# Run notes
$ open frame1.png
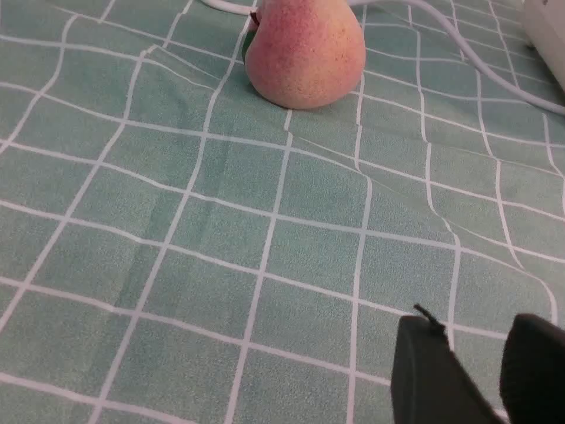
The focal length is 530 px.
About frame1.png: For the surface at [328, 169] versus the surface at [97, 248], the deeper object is the surface at [328, 169].
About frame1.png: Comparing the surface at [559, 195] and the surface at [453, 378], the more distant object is the surface at [559, 195].
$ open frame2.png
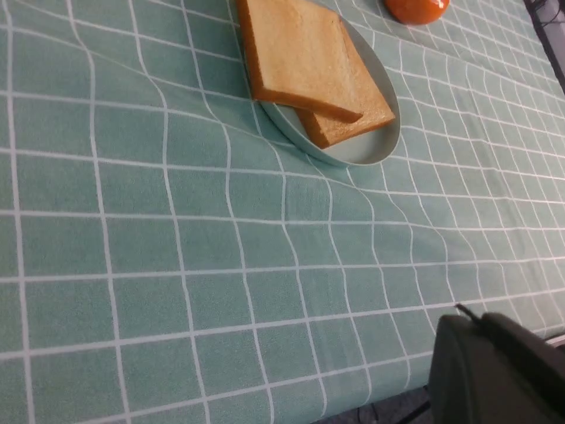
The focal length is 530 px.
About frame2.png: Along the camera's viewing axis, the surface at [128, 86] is 354 mm out.
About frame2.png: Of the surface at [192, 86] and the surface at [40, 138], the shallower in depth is the surface at [40, 138].
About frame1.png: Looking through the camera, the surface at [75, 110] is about 294 mm away.
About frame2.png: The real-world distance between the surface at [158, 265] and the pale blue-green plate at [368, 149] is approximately 267 mm.
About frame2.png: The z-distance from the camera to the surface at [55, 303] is 278 mm.
